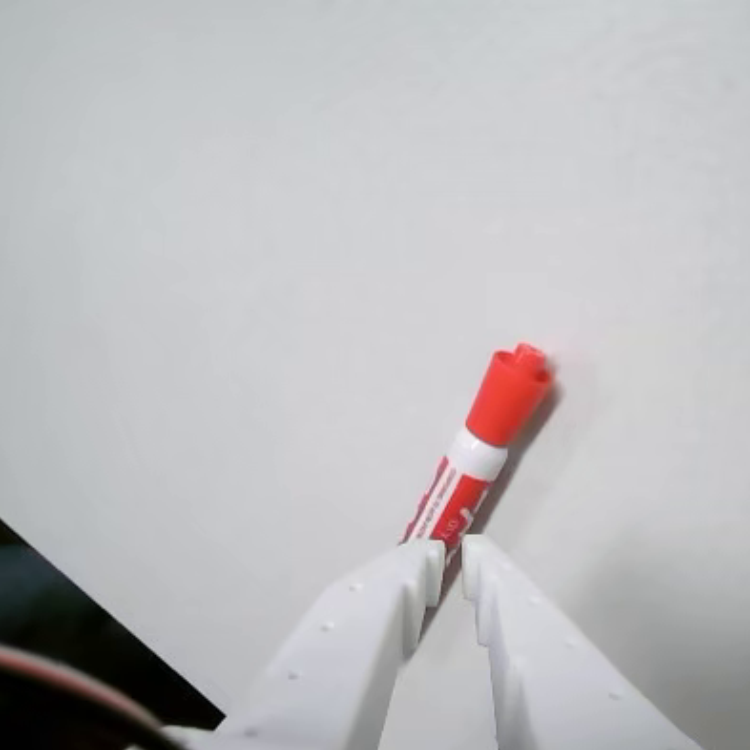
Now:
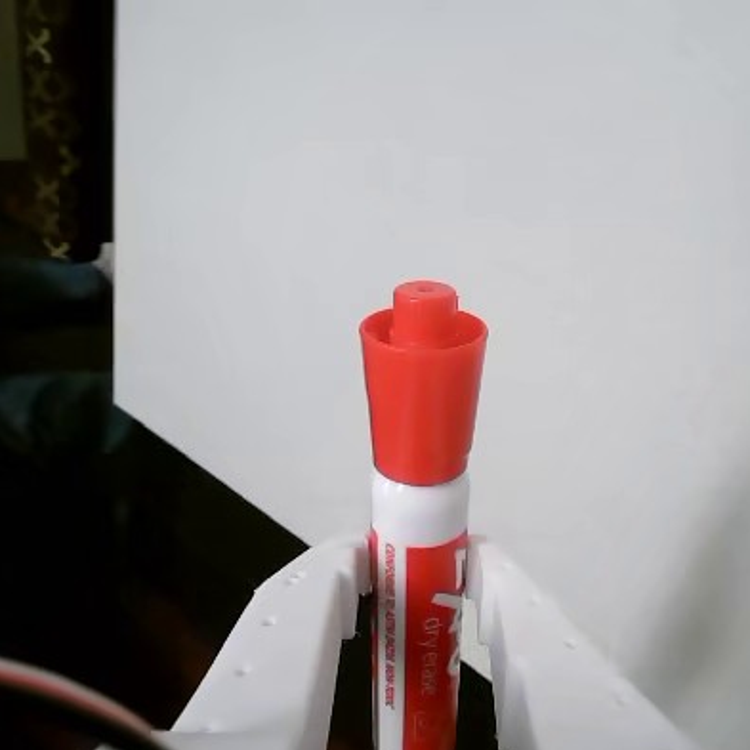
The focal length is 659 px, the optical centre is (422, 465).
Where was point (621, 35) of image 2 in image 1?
[537, 151]
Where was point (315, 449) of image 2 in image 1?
[157, 531]
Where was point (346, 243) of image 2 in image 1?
[211, 311]
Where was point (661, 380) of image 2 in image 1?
[548, 524]
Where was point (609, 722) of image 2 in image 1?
on the gripper
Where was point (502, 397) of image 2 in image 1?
[376, 512]
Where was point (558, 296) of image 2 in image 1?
[445, 416]
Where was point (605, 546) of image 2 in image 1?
[475, 688]
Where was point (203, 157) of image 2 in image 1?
[48, 180]
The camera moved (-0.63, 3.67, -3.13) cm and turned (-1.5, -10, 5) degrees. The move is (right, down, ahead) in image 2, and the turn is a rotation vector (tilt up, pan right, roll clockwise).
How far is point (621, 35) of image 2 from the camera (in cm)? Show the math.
In image 1: (537, 151)
Lens distortion: small
Without the rotation = (537, 151) rotated by (1.5, 10, -5) degrees = (632, 100)
Parallax in y = 100 - 35 = 65 px
Pixels from centre = 100 - 465 = -365 px
Depth = (focal length * move down - pixels from centre * move ahead) / parallax = (659 * 3.67 - (-365) * (-3.13)) / 65 = (2418.53 - 1142.45) / 65 = 1276.08 / 65 = 19.6 cm
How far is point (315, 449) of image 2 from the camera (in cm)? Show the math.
In image 1: (157, 531)
Lens distortion: small
Without the rotation = (157, 531) rotated by (1.5, 10, -5) degrees = (289, 527)
Parallax in y = 527 - 449 = 78 px
Pixels from centre = 527 - 465 = 62 px
Depth = (focal length * move down - pixels from centre * move ahead) / parallax = (659 * 3.67 - 62 * (-3.13)) / 78 = (2418.53 - (-194.06)) / 78 = 2612.59 / 78 = 33.5 cm
